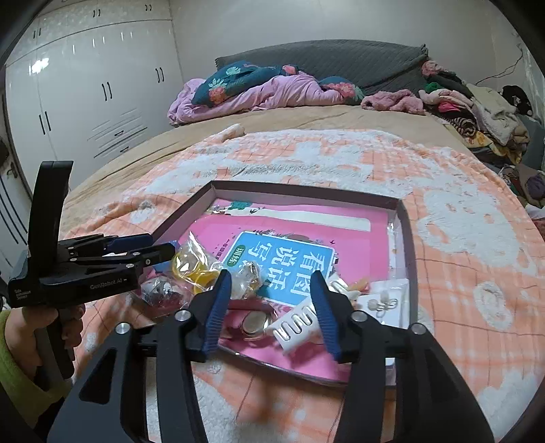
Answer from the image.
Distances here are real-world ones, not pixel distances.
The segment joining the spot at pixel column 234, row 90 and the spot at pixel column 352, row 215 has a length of 139 centimeters.
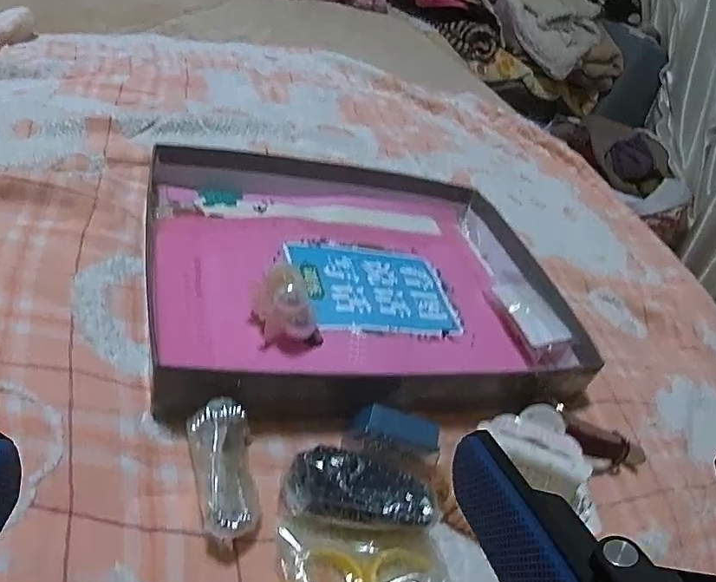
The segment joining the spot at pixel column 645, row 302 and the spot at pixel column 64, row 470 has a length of 56 centimeters.
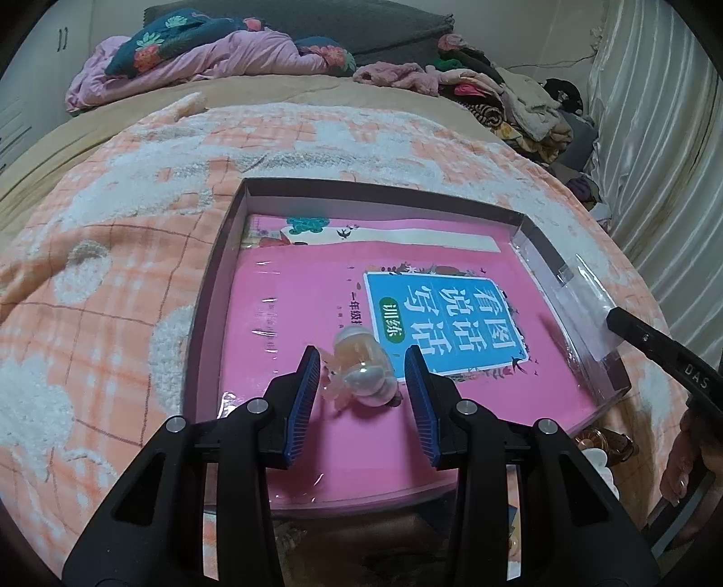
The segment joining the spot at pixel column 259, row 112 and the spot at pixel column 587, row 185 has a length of 160 centimeters.
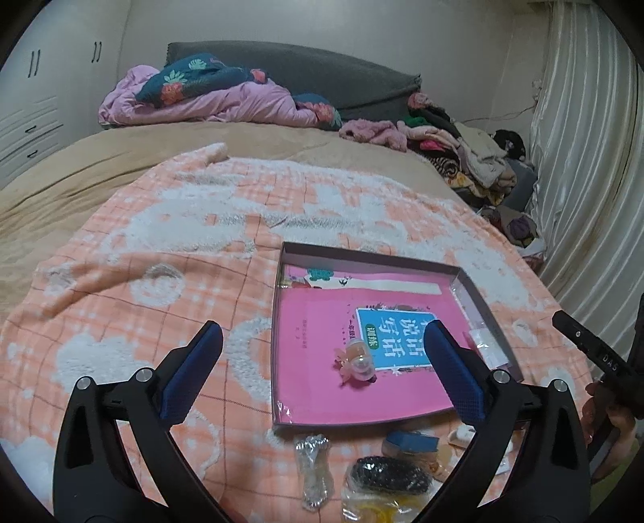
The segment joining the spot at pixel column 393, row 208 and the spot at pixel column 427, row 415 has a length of 52 centimeters.
